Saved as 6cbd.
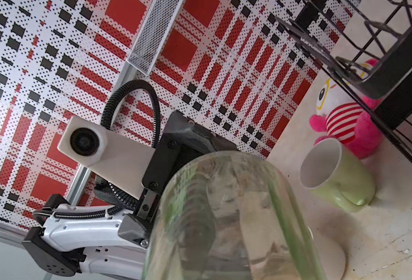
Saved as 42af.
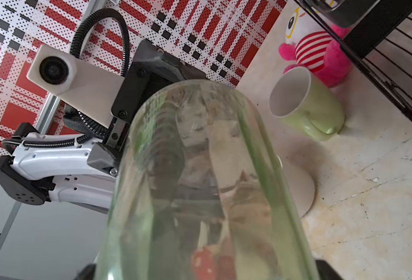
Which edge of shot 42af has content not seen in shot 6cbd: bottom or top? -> bottom
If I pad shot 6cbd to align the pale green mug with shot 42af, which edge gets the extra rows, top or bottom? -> bottom
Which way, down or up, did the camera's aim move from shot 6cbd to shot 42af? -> down
